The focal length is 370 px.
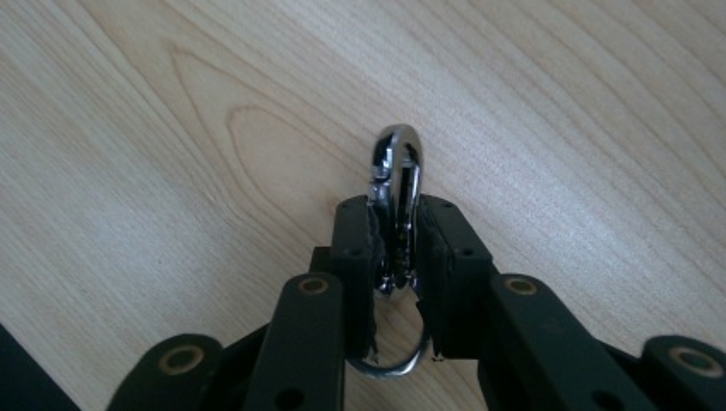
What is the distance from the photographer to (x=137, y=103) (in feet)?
0.390

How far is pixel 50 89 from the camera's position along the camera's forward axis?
0.394 feet

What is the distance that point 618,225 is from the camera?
0.371 ft

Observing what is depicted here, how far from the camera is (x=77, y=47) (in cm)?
12.0

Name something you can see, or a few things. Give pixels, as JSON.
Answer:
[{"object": "chrome ring", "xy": [394, 172]}]

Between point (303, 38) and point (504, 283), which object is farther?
point (303, 38)

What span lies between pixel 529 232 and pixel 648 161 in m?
0.042

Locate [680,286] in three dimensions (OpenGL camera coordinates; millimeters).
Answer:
(96, -25, -112)

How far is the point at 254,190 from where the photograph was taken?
11.6cm

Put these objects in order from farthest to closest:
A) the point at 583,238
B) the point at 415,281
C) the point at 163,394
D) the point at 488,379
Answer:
the point at 583,238
the point at 415,281
the point at 488,379
the point at 163,394

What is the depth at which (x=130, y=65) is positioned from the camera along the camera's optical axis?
119 millimetres

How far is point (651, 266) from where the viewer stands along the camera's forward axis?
112 mm

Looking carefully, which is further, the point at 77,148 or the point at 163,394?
the point at 77,148

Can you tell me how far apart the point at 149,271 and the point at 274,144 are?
0.056 metres

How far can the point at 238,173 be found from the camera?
11.7 cm

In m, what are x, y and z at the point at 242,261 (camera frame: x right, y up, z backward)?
(-0.037, -0.017, -0.116)

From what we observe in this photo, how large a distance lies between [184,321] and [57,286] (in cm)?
4.2

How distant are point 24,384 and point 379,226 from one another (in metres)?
0.122
